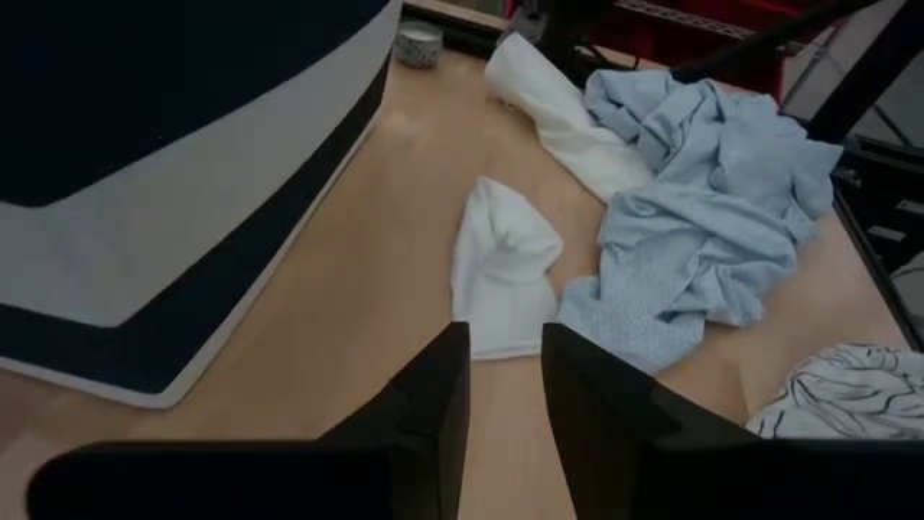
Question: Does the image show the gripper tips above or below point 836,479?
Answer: Above.

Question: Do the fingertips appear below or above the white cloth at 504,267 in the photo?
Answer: Below.

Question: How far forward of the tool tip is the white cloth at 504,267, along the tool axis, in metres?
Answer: ~0.243 metres.

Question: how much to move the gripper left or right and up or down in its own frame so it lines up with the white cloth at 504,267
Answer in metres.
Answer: Right: 0.019 metres, then down: 0.070 metres.

